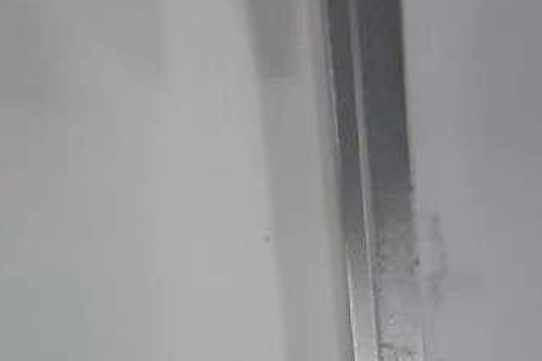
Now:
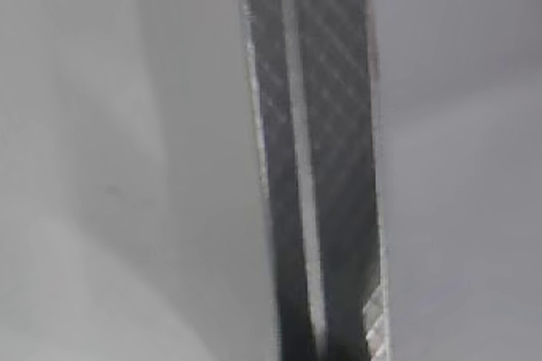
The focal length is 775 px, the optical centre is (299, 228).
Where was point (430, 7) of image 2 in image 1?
out of view
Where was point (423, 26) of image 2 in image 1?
out of view
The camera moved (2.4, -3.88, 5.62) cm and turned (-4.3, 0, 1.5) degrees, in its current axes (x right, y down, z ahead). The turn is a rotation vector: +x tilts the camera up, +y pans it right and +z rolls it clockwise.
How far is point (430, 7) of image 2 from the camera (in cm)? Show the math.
In image 1: out of view, so can't triangulate
Estimated depth ~ 10.6 cm
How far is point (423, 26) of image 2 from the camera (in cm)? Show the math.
In image 1: out of view, so can't triangulate
Estimated depth ~ 10.7 cm
